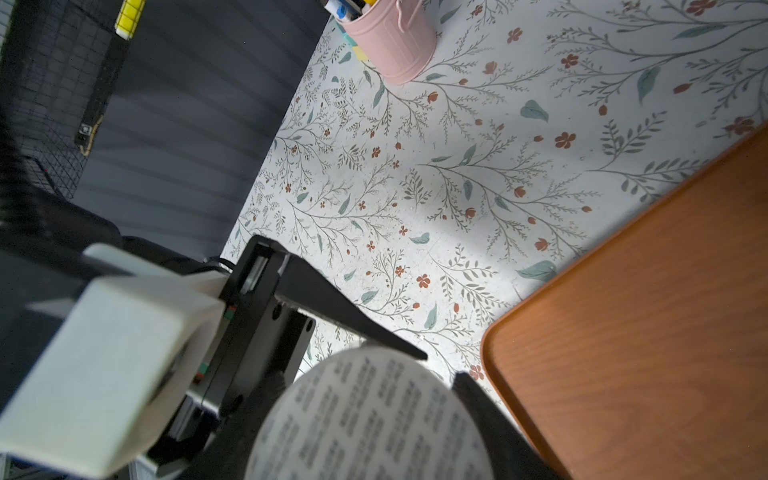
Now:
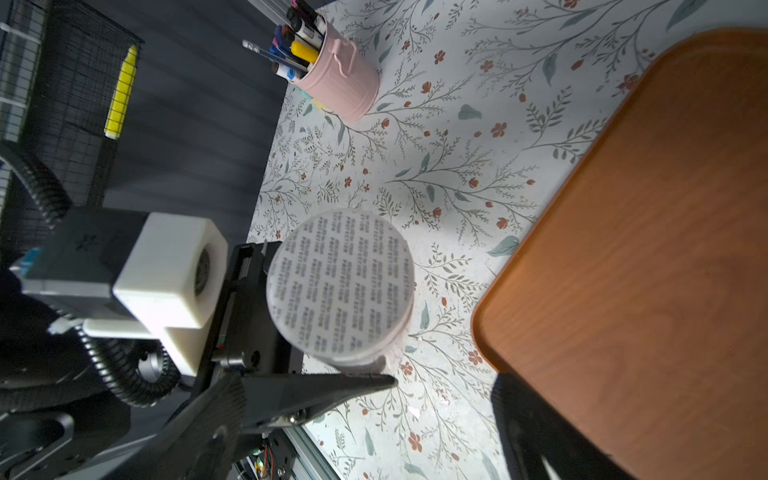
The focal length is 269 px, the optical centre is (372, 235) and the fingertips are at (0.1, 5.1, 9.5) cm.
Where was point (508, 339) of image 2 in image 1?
[518, 365]
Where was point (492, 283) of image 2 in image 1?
[515, 305]
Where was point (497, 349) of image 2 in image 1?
[502, 371]
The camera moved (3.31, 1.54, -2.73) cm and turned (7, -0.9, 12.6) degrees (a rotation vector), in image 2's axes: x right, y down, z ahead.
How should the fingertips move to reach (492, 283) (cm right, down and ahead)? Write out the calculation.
Same point in image 1: (515, 305)
Lens distortion: small
Without the rotation = (515, 305) rotated by (-7, 0.9, -12.6) degrees = (541, 307)
Disparity in x = 541 - 492 = 49 px
Pixels from centre = 541 - 372 = 169 px
Depth = (focal length * move right - pixels from centre * move ahead) / disparity = (269 * 3.31 - 169 * (-2.73)) / 49 = (890.39 - (-461.37)) / 49 = 1351.76 / 49 = 27.6 cm
Right of the camera ≈ 12.4 cm
Down from the camera ≈ 4.6 cm
From the fingertips = (right, down, depth) - fingertips = (12.4, 4.6, 27.6) - (0.1, 5.1, 9.5) = (12.3, -0.5, 18.1) cm
Between the fingers? no
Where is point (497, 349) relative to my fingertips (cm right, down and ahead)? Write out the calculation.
Same point in image 1: (502, 371)
Lens distortion: small
Without the rotation = (502, 371) rotated by (-7, 0.9, -12.6) degrees = (549, 381)
Disparity in x = 549 - 497 = 52 px
Pixels from centre = 549 - 372 = 177 px
Depth = (focal length * move right - pixels from centre * move ahead) / disparity = (269 * 3.31 - 177 * (-2.73)) / 52 = (890.39 - (-483.21)) / 52 = 1373.6 / 52 = 26.4 cm
Right of the camera ≈ 12.3 cm
Down from the camera ≈ 10.3 cm
From the fingertips = (right, down, depth) - fingertips = (12.3, 10.3, 26.4) - (0.1, 5.1, 9.5) = (12.2, 5.2, 16.9) cm
Between the fingers? no
